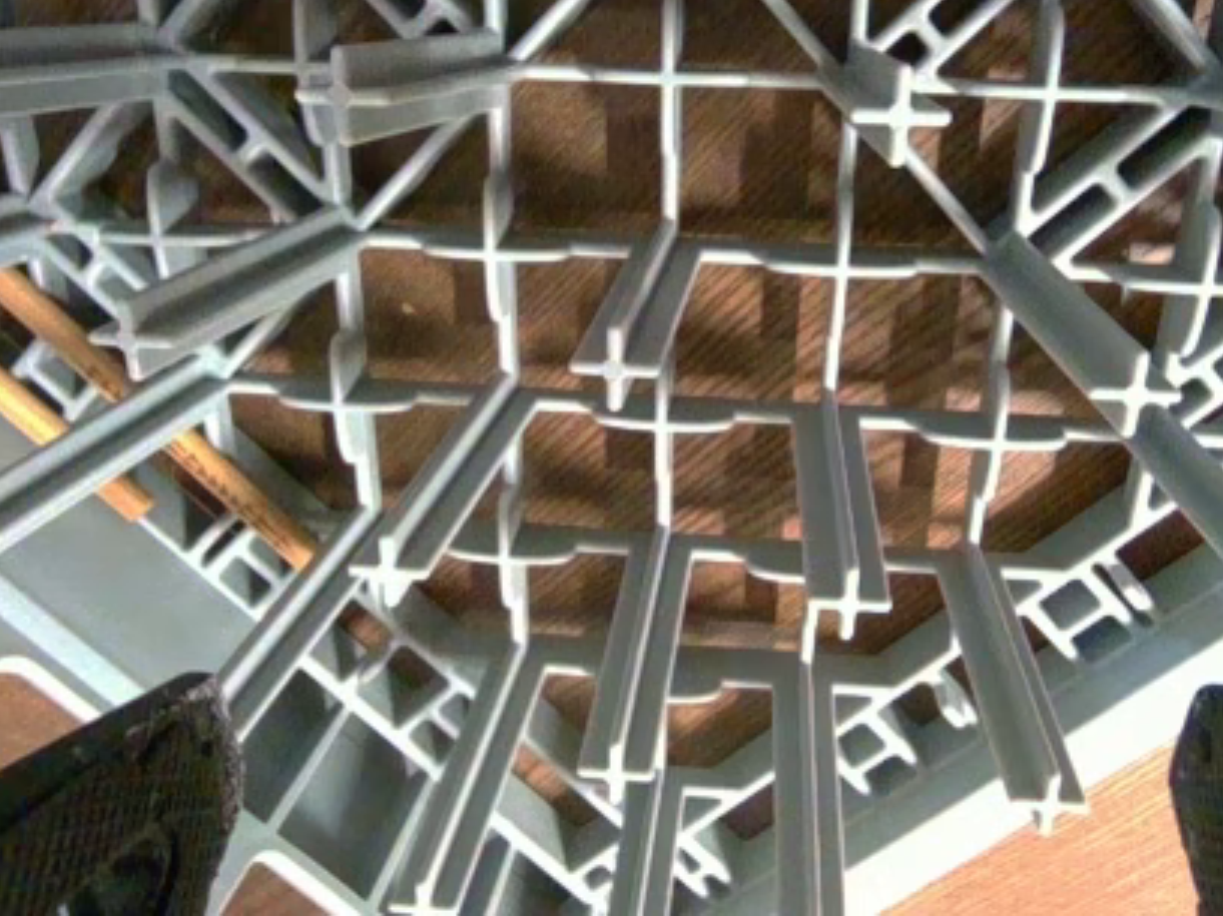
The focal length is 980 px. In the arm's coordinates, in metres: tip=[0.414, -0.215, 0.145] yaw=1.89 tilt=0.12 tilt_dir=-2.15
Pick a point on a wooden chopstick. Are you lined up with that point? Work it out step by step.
Wooden chopstick: pixel (25, 298)
Spot straight below the gripper: (741, 313)
Gap right in the image ≈ -0.164 m
Gap up in the image ≈ 0.006 m
Image right, in the arm's axes = (cos(yaw), sin(yaw)) = (cos(1.89), sin(1.89)) = (-0.314, 0.949)
Image up, in the arm's axes = (-sin(yaw), cos(yaw)) = (-0.949, -0.314)
Move = gap right * image right + gap up * image up = -0.164 * (-0.314, 0.949) + 0.006 * (-0.949, -0.314) = (0.046, -0.158) m
Target = tip + move = (0.414, -0.215) + (0.046, -0.158) = (0.460, -0.373) m
Distance to move = sqrt(0.046^2 + (-0.158)^2) = 0.165 m
Lined up (within 0.02 m)? 0.165 >= 0.02, so no
